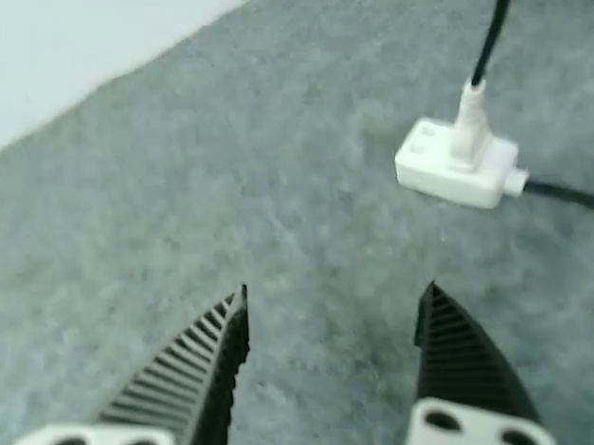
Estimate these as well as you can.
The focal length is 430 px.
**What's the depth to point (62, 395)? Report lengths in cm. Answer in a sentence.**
In camera coordinates, point (62, 395) has a depth of 23.3 centimeters.

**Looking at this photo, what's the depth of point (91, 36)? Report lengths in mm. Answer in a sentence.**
The depth of point (91, 36) is 389 millimeters.

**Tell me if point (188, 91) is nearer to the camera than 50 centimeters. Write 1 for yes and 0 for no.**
1

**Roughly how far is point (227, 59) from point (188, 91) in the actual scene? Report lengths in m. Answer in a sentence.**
Going straight from point (227, 59) to point (188, 91) covers 0.043 meters.

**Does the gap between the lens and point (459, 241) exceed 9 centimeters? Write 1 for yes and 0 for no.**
1

